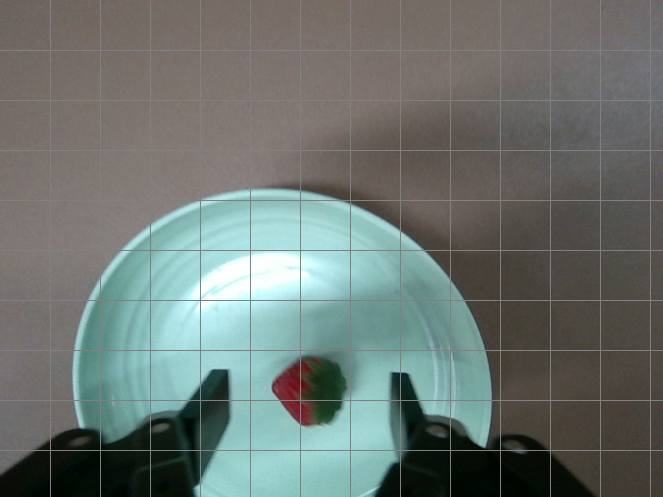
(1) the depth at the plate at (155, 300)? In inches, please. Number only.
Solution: 7.9
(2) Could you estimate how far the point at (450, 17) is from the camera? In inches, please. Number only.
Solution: 7.2
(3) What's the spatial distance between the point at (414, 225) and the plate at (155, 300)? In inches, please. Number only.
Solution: 5.3
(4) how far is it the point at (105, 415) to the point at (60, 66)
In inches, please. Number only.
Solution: 7.0
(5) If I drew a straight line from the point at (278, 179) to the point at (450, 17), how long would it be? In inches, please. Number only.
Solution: 4.3
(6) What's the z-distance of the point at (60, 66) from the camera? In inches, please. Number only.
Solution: 7.9
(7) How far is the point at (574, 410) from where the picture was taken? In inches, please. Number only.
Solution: 7.9
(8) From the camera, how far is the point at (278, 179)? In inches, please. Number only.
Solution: 7.8
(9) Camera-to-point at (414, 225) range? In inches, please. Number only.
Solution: 7.7
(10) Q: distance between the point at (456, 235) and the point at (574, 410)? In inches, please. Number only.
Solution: 4.3
